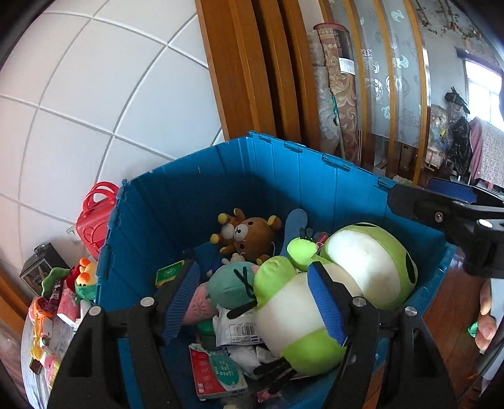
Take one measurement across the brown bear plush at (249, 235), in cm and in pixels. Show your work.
True size ≈ 15.4 cm
Edges: (222, 227), (273, 242)
Size in the image = √((273 - 222)² + (242 - 227)²) = 53 px
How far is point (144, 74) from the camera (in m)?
0.518
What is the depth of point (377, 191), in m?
0.234
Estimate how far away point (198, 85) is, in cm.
65.2
